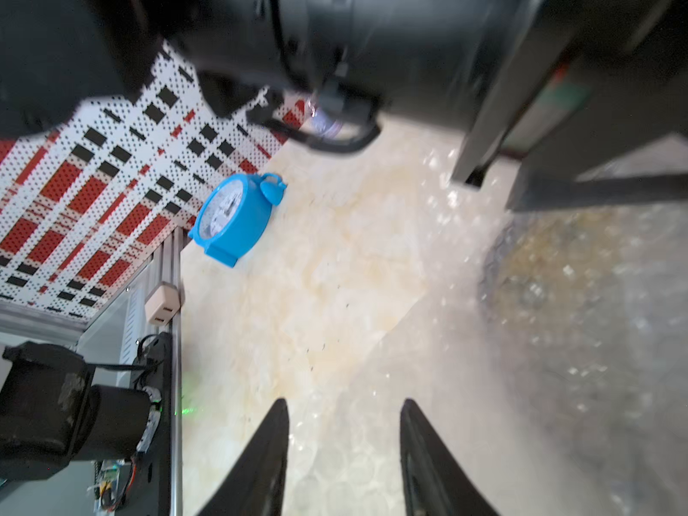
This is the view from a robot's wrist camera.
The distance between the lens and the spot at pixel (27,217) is 426 mm.
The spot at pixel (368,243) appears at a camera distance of 263 mm.
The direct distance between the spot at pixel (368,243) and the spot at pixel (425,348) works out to 100 mm.
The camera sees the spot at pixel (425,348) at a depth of 197 mm.
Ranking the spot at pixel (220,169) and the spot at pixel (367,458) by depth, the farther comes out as the spot at pixel (220,169).
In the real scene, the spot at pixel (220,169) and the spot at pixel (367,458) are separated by 470 mm, point to point.
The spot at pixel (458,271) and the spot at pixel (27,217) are 605 mm apart.
